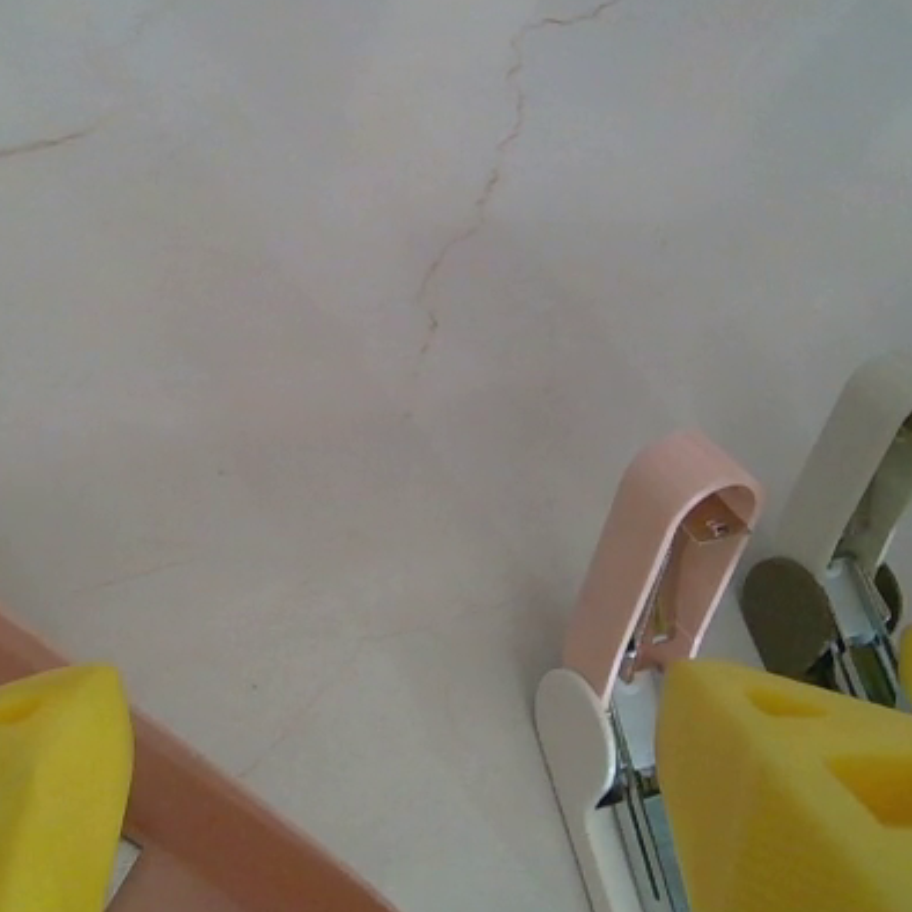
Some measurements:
the pink stapler @ (684, 515) fingertip range: 9cm
